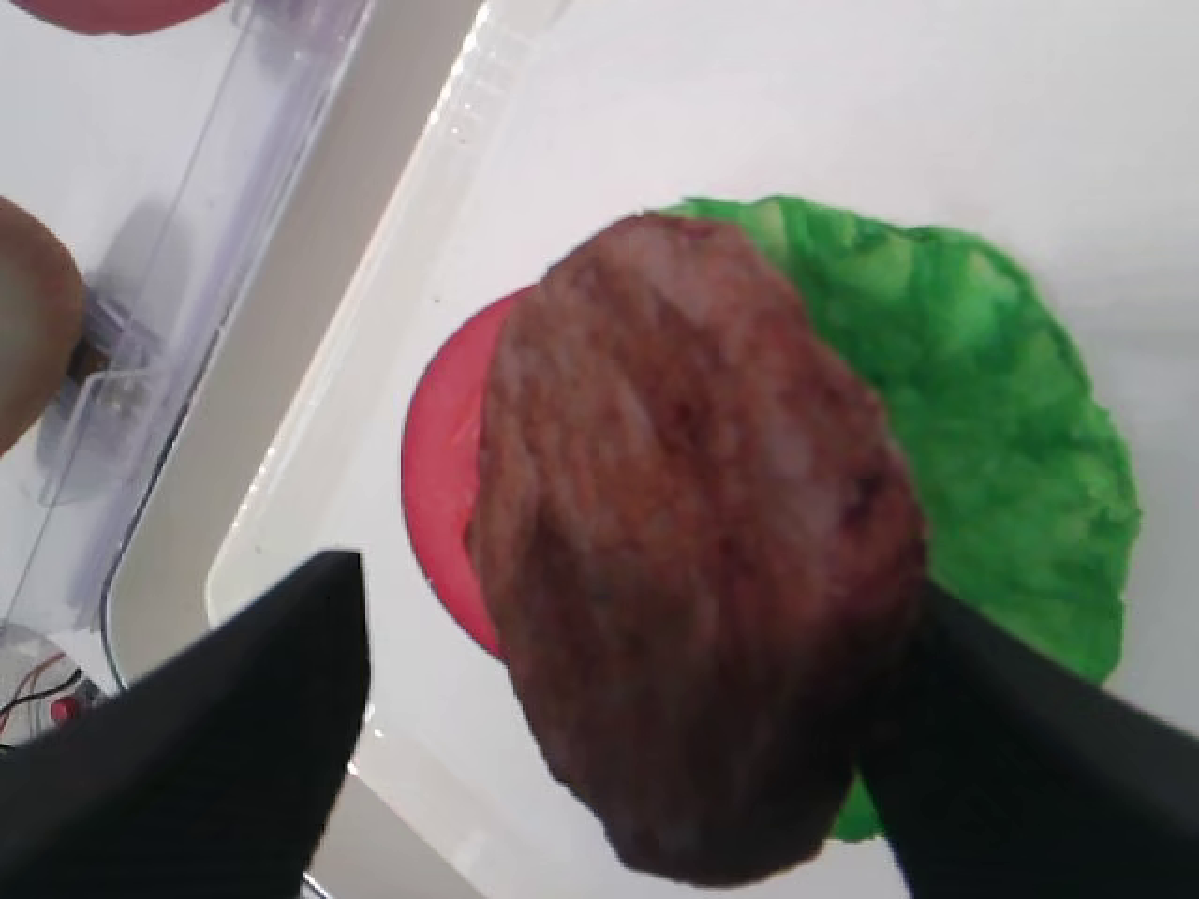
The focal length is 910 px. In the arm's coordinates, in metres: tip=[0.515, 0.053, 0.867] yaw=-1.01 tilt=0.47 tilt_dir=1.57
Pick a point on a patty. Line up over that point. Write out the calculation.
Patty: at (703, 564)
Going straight down, the gripper lands at: (601, 608)
Error right in the picture ≈ 0.019 m
Error up in the picture ≈ 0.014 m
Picture right, in the arm's axes = (cos(yaw), sin(yaw)) = (cos(-1.01), sin(-1.01)) = (0.532, -0.847)
Picture up, in the arm's axes = (-sin(yaw), cos(yaw)) = (0.847, 0.532)
Move = error right × picture right + error up × picture up = 0.019 × (0.532, -0.847) + 0.014 × (0.847, 0.532) = (0.022, -0.009) m
New position = tip + move = (0.515, 0.053) + (0.022, -0.009) = (0.537, 0.044) m
Length of the move = √(0.022² + (-0.009)²) = 0.024 m
Lined up to begin with (within 0.02 m)? 0.024 ≥ 0.02, so no
